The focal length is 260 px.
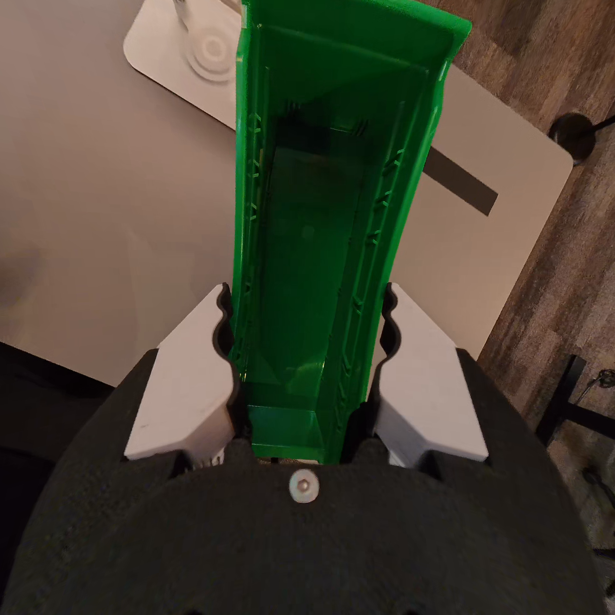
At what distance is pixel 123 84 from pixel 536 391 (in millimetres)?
1910

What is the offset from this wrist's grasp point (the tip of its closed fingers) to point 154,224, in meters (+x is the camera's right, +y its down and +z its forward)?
(-0.241, -0.115, 0.253)

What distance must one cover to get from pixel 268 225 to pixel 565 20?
2.060m

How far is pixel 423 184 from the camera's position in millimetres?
467

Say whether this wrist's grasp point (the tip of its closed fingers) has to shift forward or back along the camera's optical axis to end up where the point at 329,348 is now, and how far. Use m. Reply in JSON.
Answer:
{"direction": "forward", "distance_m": 0.079}

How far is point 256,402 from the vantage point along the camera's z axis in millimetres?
238

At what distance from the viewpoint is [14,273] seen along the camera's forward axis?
38.0cm

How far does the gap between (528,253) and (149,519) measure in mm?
670

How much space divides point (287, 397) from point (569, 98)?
77.36 inches

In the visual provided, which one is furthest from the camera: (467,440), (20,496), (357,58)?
(20,496)

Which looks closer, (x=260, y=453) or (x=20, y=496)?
(x=260, y=453)

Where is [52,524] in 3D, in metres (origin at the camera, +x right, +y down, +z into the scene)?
(-0.047, 0.040, 0.047)

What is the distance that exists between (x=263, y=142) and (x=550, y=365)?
179.4cm

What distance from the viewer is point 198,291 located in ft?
1.384

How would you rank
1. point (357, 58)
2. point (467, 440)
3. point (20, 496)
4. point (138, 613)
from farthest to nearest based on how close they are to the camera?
1. point (20, 496)
2. point (357, 58)
3. point (467, 440)
4. point (138, 613)

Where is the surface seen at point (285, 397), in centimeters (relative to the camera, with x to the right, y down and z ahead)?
(-2.0, 8.5, 24.1)

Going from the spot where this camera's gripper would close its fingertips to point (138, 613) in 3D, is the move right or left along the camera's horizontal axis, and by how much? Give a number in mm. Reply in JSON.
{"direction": "left", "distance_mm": 24}

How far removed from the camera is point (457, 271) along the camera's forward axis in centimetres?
48.8

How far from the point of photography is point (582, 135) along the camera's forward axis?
1235mm

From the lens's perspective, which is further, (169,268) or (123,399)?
(169,268)

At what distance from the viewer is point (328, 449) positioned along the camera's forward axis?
0.662 feet

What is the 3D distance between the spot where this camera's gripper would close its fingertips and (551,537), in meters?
0.128

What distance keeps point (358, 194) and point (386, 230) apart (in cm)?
7.5

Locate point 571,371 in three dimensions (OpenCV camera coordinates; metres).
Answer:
(1.353, 0.329, 1.322)

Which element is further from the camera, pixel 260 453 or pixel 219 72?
pixel 219 72

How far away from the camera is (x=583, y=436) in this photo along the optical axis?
1.409 m

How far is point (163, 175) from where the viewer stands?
40.2cm
